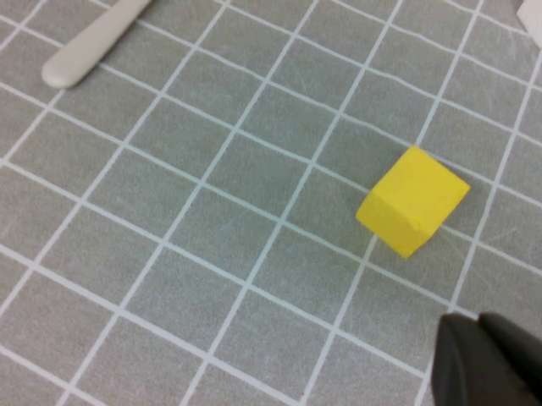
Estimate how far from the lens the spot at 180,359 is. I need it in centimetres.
I'd estimate 23.9 cm.
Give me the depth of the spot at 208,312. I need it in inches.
Around 9.8 in.
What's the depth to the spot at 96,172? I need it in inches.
10.8 in, roughly.
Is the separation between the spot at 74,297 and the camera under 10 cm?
no
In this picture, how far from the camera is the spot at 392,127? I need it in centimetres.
Looks like 30.1 cm.
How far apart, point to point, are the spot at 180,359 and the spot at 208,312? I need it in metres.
roughly 0.025 m
